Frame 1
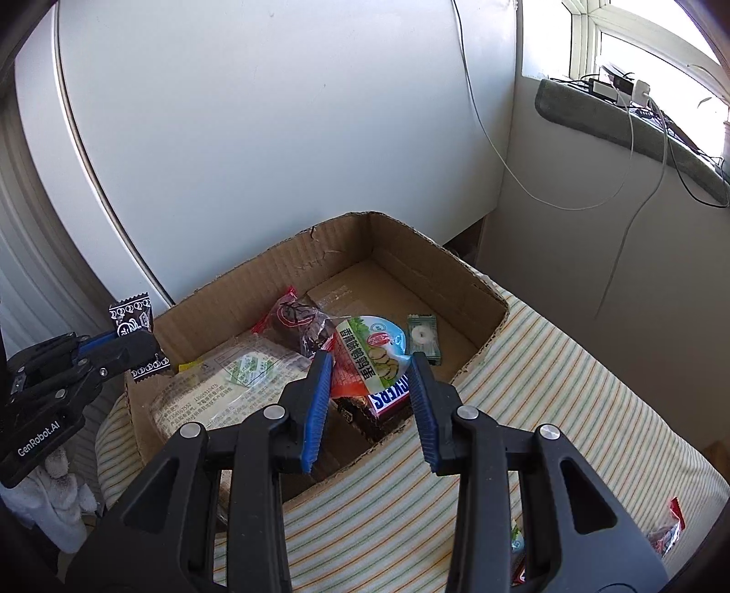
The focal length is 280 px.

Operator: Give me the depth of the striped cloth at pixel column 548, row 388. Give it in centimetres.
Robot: I'd estimate 18.4 cm.
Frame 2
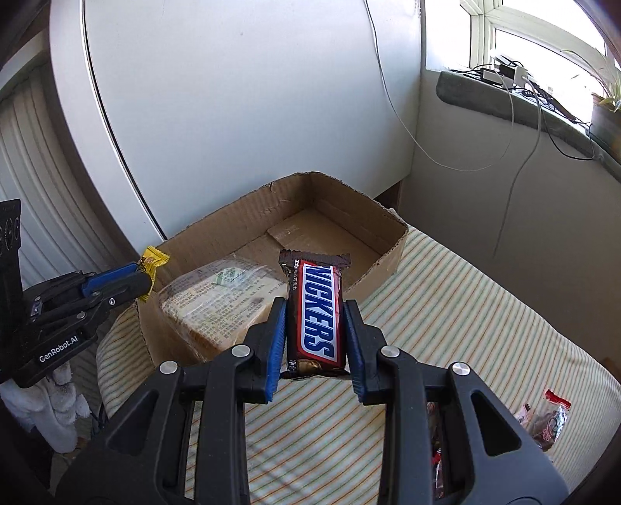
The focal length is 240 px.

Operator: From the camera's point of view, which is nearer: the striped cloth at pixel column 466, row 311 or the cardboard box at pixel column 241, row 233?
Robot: That's the striped cloth.
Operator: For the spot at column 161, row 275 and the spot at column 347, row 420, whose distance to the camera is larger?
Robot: The more distant is the spot at column 161, row 275.
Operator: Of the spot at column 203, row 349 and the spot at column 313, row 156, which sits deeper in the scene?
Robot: The spot at column 313, row 156 is the farther one.
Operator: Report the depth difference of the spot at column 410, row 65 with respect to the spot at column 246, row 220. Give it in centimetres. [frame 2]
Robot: About 10.2 cm further away.
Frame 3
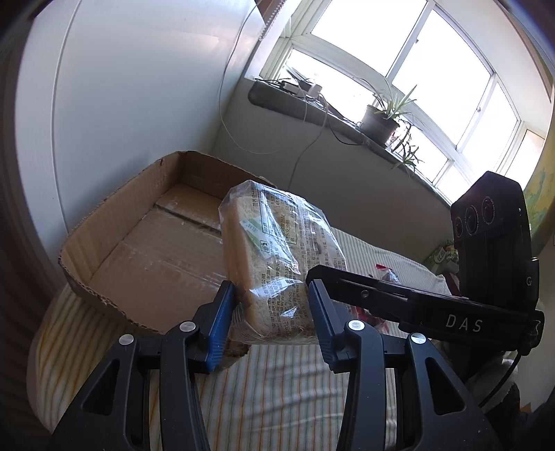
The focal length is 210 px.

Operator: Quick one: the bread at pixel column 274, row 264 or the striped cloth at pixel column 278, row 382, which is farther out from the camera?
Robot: the striped cloth
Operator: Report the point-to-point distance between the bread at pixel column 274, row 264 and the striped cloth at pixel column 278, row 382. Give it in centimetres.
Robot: Close to 13.4 cm.
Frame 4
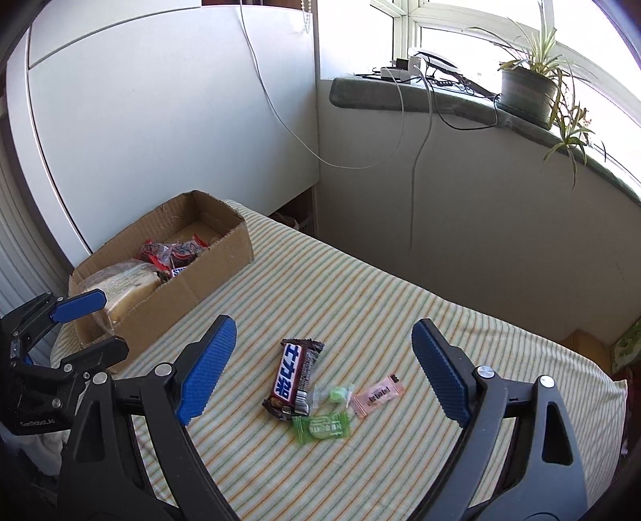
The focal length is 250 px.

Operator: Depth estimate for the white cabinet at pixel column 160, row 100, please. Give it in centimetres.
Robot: I'd say 27.5 cm.
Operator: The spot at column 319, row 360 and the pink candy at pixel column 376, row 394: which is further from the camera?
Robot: The spot at column 319, row 360 lies farther out.
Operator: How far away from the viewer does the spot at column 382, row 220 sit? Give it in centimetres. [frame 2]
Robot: 24.8 cm from the camera.
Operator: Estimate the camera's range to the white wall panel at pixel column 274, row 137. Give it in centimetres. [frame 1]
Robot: The camera is 21.0 cm from the white wall panel at pixel column 274, row 137.
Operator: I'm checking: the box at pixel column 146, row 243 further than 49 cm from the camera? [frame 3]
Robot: no
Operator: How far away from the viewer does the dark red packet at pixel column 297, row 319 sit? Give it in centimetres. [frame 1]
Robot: It's about 20.5 cm away.
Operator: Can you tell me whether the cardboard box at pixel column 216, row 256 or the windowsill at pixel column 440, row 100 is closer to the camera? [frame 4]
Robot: Should be the cardboard box.
